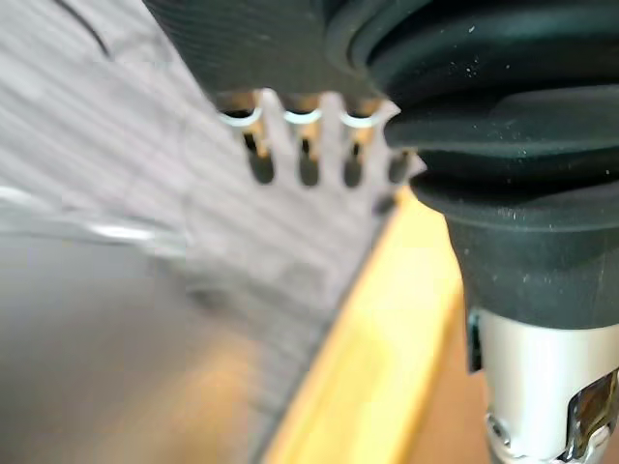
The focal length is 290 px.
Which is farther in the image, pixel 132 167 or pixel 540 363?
pixel 132 167

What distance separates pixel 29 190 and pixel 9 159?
0.210ft

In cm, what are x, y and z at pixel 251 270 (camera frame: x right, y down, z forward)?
(-13.5, 6.1, 59.0)

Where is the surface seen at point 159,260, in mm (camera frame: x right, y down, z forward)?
(-290, 37, 530)

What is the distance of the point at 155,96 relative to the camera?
22.86 inches

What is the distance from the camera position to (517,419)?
0.08 m

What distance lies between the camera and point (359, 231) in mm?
698

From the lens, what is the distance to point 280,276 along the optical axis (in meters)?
0.61

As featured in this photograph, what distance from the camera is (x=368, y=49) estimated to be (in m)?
0.06

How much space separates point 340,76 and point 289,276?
1.800 ft

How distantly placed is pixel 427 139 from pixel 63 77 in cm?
73.2

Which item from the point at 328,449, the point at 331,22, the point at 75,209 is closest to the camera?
the point at 331,22

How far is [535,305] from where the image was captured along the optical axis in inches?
2.69

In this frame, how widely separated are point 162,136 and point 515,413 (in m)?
0.66

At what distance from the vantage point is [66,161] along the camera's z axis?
505mm

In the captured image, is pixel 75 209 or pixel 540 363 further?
pixel 75 209

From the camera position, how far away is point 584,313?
6.3 centimetres

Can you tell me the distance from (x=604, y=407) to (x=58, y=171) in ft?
2.27

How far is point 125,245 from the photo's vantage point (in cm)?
51.4

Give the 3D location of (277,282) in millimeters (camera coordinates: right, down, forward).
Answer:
(-85, 88, 603)

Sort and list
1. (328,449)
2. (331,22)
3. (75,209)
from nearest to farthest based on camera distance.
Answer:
(331,22) → (328,449) → (75,209)

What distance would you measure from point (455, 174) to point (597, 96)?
0.093ft
